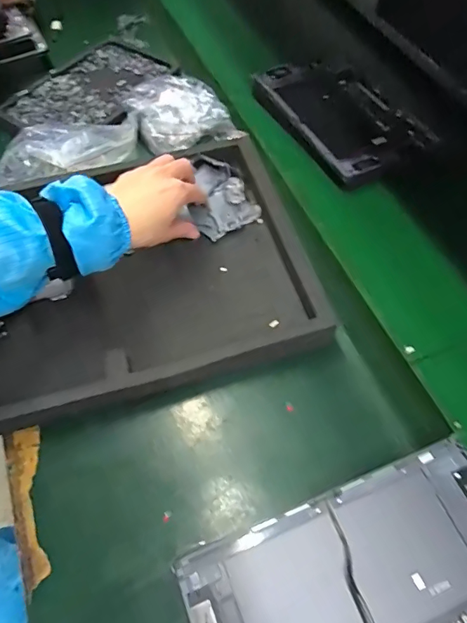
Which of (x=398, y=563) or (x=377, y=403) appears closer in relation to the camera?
(x=398, y=563)

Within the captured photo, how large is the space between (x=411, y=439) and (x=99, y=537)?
11.20 inches

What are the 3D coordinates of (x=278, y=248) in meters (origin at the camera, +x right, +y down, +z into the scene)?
(0.052, -0.073, 0.498)

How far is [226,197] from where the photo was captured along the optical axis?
1.693 ft

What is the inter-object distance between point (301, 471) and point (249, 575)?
9.5 cm

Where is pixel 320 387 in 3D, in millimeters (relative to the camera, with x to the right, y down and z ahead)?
(84, 75, 418)

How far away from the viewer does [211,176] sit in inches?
20.55

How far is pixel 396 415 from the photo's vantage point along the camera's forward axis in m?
0.404

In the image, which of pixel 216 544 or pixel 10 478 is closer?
pixel 216 544

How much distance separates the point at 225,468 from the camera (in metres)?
0.382

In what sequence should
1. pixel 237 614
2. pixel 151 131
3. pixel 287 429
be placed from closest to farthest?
pixel 237 614, pixel 287 429, pixel 151 131

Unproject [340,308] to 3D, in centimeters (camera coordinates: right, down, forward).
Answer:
(11.3, -0.3, 45.5)

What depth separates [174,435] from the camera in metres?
0.399

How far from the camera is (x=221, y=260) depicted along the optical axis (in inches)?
18.90

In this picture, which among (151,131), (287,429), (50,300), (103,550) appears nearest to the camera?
(103,550)

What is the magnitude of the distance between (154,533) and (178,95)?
1.726ft

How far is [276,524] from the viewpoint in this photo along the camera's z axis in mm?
336

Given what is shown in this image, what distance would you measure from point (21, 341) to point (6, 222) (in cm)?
14.3

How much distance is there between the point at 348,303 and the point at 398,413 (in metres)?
0.125

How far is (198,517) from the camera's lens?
1.175ft

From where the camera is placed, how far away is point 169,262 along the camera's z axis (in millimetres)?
478

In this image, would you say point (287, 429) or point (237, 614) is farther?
point (287, 429)

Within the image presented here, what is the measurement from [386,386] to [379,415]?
0.031m
